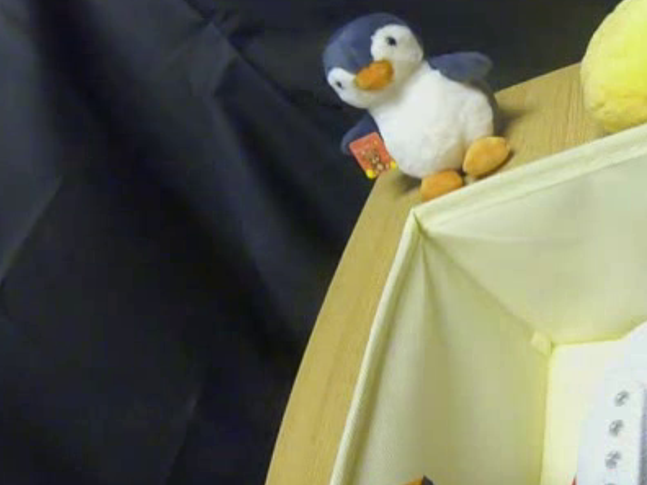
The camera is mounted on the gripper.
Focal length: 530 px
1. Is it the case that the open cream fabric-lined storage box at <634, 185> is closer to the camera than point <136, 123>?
Yes.
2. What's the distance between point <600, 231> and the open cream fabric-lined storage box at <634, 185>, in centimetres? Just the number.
3.4
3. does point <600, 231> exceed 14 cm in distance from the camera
Yes.
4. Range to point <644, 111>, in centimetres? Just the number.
33.1
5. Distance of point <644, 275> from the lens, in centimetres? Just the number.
23.3
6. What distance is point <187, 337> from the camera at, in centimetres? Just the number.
87.9
